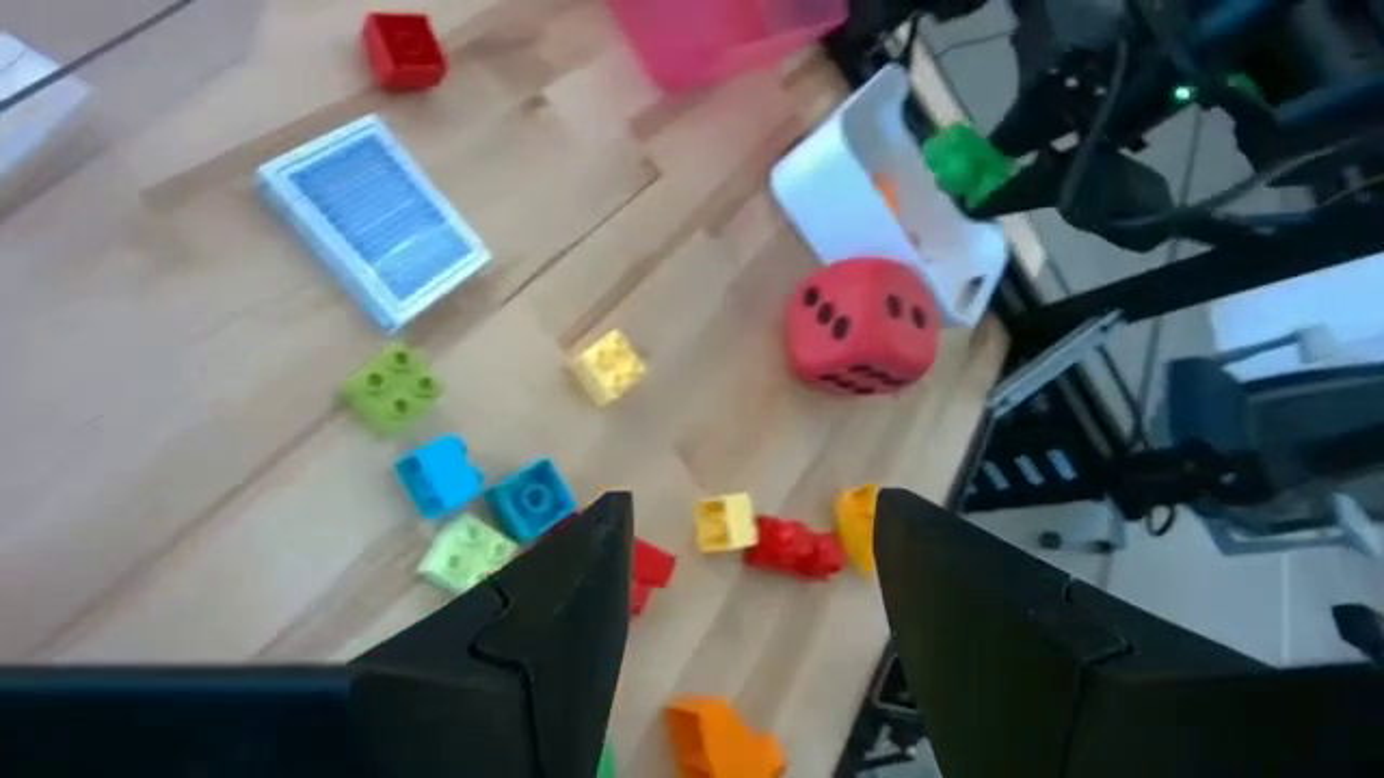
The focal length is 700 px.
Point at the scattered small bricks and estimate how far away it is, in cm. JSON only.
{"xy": [533, 498], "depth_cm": 35.8}
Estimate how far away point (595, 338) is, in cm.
42.2
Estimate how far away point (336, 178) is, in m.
0.330
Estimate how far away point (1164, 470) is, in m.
0.772
